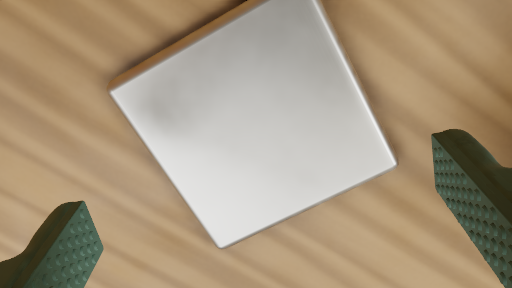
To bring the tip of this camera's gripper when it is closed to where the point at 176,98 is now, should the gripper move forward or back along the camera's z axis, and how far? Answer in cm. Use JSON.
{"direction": "forward", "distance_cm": 3.3}

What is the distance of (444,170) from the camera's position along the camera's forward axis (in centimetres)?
13.6

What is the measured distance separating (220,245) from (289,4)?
0.108 m

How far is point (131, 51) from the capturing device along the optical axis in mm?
186

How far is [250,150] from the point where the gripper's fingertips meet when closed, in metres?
0.043

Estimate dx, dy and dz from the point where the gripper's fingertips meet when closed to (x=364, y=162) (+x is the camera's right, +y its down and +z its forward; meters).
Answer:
(0.044, -0.009, 0.042)

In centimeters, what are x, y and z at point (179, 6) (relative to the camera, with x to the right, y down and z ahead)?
(-2.9, -5.2, 17.9)

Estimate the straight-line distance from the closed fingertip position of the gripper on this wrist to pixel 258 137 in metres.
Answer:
0.043

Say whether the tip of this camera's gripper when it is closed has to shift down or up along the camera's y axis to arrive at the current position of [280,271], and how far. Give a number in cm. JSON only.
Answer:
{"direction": "down", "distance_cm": 4.5}

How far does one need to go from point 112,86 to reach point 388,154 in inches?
4.49

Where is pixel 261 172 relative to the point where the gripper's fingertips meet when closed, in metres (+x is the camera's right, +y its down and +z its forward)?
(0.002, -0.004, 0.045)

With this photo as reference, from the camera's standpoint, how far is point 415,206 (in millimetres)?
211

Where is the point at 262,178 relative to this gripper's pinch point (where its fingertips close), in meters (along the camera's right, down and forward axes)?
(0.002, -0.002, 0.046)

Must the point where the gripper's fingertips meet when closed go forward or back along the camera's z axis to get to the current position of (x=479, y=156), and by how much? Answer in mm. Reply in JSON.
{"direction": "back", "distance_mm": 29}

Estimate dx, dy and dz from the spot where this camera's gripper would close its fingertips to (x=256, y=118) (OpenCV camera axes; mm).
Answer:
(0, -26, 36)

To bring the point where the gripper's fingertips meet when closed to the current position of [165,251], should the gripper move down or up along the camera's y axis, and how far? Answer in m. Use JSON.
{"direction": "down", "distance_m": 0.035}

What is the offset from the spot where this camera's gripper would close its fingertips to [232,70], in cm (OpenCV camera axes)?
(-1.0, -4.4, 2.8)

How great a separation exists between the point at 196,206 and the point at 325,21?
0.307ft

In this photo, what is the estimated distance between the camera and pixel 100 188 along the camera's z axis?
0.688 feet

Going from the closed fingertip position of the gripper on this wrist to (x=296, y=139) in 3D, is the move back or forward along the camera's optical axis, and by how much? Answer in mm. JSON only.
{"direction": "forward", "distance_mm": 39}
